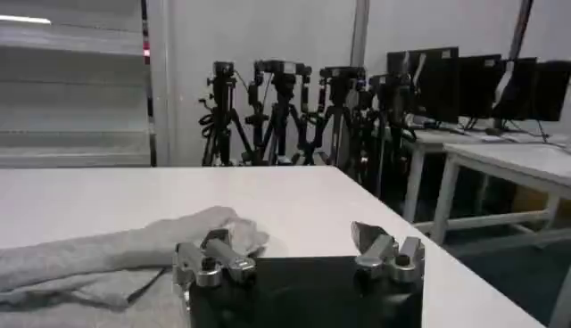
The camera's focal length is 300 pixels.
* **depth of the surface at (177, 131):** 5.1 feet
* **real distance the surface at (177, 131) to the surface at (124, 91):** 1.1 feet
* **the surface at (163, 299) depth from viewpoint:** 0.9 feet
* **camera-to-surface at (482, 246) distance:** 5.3 feet
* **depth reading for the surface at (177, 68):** 4.9 feet
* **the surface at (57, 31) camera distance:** 4.0 feet
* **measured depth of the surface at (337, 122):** 4.4 feet
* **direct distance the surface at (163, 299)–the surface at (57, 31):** 4.7 feet
